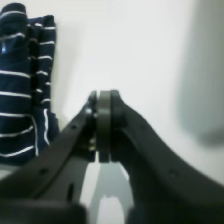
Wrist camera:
How much distance separates the camera from the shirt at (1, 93)? Answer in a sentence. I'd estimate 9.2 inches.
Depth of point (209, 87) from the viewer? Answer in a sentence. I'd estimate 6.3 inches.
I'd like to know which is nearer the camera: point (212, 90) or point (115, 134). Answer in a sentence. It looks like point (115, 134) is nearer.
Estimate, in the real 3D scene, the distance from the shirt at (1, 93) to point (81, 16). Tell me briefly. Estimated: 6.4 inches.
Judging by depth only, is point (216, 78) nearer to the viewer than point (143, 108)? yes
Can you tell how far point (90, 48) is from the camera? Tell me briefly. Maybe 9.2 inches.
